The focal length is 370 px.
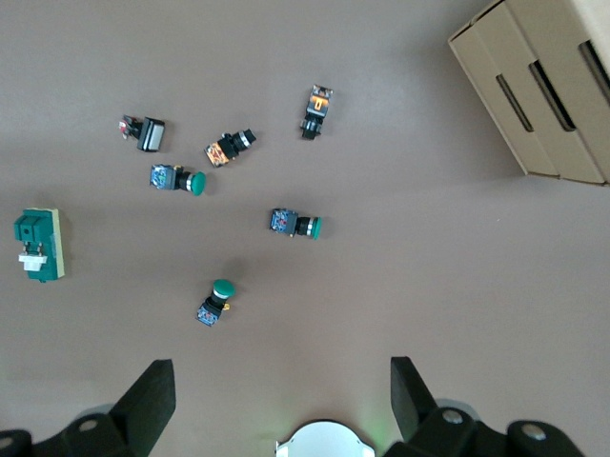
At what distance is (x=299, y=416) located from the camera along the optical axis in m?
0.700

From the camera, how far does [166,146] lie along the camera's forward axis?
1.932ft

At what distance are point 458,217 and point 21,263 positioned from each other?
758mm

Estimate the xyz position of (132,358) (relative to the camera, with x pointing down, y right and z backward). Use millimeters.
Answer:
(240, -327, -684)

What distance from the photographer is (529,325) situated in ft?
2.102

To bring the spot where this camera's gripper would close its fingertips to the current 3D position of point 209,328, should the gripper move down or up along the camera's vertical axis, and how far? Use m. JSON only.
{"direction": "down", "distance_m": 0.119}

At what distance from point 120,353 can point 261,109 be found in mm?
514

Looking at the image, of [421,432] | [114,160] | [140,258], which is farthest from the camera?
[140,258]

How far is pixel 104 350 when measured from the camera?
2.237ft

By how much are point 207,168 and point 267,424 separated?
0.494 metres

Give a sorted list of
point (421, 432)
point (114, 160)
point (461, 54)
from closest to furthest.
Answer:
point (421, 432), point (461, 54), point (114, 160)

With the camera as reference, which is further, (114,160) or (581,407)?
(581,407)

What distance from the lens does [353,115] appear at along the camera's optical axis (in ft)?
1.865

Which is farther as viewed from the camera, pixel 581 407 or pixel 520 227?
pixel 581 407

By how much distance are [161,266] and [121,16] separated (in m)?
0.394

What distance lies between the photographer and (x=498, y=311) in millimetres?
637

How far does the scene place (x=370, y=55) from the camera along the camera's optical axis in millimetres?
547

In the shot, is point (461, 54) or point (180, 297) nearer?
point (461, 54)

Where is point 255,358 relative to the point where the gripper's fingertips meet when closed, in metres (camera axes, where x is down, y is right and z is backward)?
(0.176, -0.083, -0.510)

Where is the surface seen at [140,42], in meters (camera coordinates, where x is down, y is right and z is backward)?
(-0.285, -0.253, -0.554)

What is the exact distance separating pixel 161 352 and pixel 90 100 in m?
0.450

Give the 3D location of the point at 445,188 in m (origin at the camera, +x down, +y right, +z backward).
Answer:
(-0.066, 0.222, -0.590)

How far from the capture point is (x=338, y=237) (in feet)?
2.019

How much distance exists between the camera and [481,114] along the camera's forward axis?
1.841 ft

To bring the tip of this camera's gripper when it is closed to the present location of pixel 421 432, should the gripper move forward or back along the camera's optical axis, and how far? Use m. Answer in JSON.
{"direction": "back", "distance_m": 0.065}

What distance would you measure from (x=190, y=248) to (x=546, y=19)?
561 mm

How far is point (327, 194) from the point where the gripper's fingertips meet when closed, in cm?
45.3
